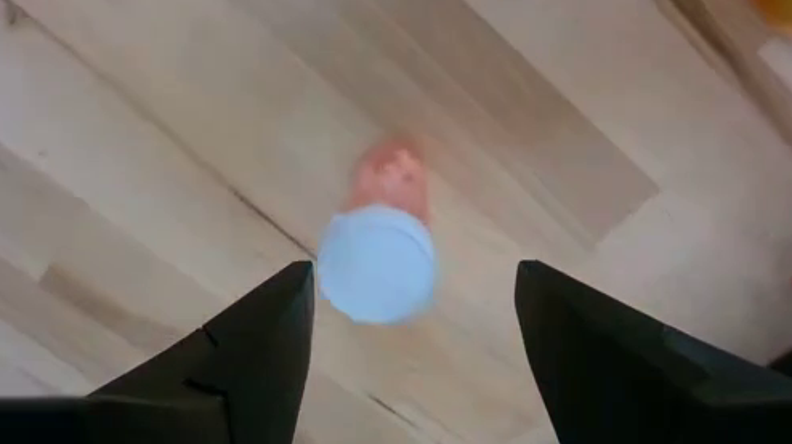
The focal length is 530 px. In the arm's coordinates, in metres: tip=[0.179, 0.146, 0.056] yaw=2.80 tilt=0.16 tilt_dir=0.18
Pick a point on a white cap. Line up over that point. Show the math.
White cap: at (377, 258)
Going straight down, the gripper lands at: (427, 264)
Gap right in the image ≈ -0.011 m
Gap up in the image ≈ 0.002 m
Image right, in the arm's axes = (cos(yaw), sin(yaw)) = (cos(2.80), sin(2.80)) = (-0.942, 0.335)
Image up, in the arm's axes = (-sin(yaw), cos(yaw)) = (-0.335, -0.942)
Move = gap right × image right + gap up × image up = -0.011 × (-0.942, 0.335) + 0.002 × (-0.335, -0.942) = (0.010, -0.006) m
Target = tip + move = (0.179, 0.146) + (0.010, -0.006) = (0.189, 0.140) m
Distance to move = √(0.010² + (-0.006)²) = 0.012 m
Lined up before moving (within 0.02 m)? 0.012 < 0.02, so yes
